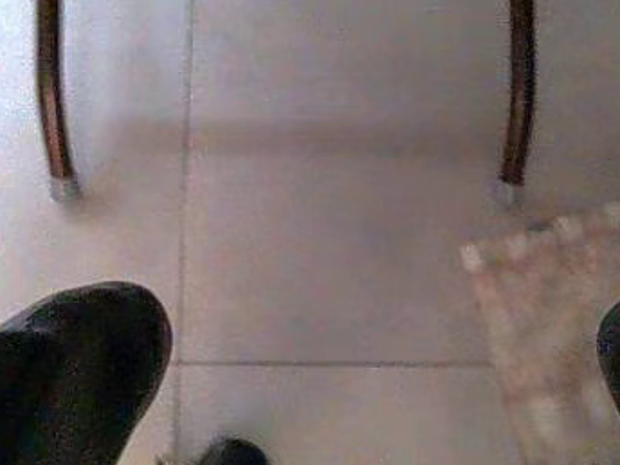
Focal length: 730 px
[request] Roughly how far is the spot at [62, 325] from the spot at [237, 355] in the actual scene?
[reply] roughly 564 millimetres
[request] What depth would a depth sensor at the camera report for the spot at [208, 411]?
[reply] roughly 627 millimetres
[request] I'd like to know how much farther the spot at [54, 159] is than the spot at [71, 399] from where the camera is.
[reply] roughly 553 millimetres
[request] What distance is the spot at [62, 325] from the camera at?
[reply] roughly 81 millimetres
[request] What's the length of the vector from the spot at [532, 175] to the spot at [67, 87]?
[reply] roughly 434 millimetres
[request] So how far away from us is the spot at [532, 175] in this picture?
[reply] roughly 663 millimetres
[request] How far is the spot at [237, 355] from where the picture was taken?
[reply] roughly 635 millimetres
